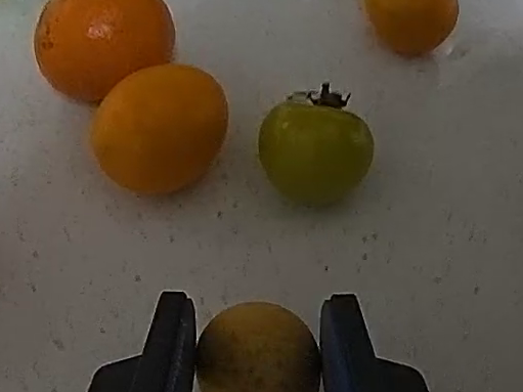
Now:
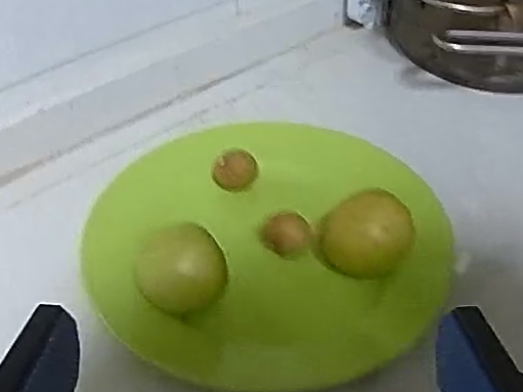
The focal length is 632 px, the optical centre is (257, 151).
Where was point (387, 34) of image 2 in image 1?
out of view
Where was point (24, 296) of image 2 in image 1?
out of view
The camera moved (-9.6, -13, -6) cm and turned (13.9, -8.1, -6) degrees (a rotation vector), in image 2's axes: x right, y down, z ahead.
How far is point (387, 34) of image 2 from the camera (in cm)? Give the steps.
Same point in image 1: out of view, so can't triangulate
Depth ~ 62.6 cm
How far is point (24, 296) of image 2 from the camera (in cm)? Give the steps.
Same point in image 1: out of view, so can't triangulate
Depth ~ 35.8 cm
